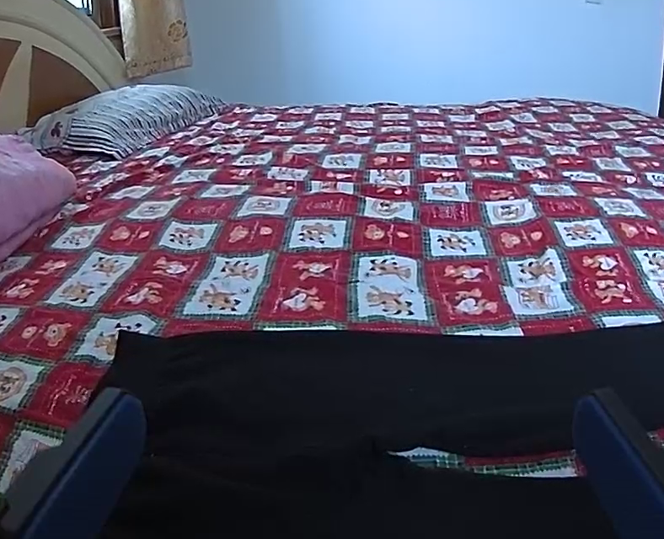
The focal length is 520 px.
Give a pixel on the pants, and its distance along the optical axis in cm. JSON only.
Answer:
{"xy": [372, 429], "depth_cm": 38.8}

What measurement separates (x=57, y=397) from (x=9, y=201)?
1.363 ft

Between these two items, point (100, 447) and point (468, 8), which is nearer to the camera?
point (100, 447)

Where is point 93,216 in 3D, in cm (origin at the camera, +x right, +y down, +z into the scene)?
(-40.9, -8.8, 81.7)

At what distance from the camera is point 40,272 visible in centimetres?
65.2

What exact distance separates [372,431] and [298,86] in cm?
229.6

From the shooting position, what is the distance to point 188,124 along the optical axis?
1413 mm

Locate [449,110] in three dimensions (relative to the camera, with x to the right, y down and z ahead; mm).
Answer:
(359, -486, 1502)

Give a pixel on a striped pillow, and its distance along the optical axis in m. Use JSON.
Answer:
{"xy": [127, 118], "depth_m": 1.234}

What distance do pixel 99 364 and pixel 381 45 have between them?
2213mm

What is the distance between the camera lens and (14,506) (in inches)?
2.80

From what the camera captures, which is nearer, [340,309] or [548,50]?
[340,309]

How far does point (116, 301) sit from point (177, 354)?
158 mm

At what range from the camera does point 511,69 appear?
89.64 inches

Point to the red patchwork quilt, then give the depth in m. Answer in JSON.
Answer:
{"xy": [372, 210], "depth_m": 0.781}

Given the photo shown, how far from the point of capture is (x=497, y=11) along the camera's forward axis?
2.151 metres

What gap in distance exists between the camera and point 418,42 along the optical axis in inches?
89.57

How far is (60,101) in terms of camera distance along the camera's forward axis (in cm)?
135.2

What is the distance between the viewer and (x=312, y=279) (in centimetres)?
62.0

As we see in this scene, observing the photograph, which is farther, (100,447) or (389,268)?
(389,268)
